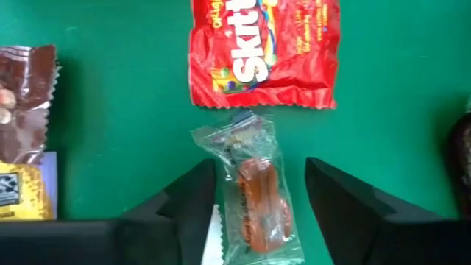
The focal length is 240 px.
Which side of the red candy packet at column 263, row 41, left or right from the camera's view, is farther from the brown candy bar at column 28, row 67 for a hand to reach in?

Right

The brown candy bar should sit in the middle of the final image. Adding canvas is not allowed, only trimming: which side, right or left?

Right

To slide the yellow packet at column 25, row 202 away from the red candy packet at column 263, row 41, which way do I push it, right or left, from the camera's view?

Left

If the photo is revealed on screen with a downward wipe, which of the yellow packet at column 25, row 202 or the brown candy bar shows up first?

The brown candy bar

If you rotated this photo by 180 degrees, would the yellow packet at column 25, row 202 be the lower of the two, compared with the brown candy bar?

No

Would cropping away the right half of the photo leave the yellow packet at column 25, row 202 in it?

Yes

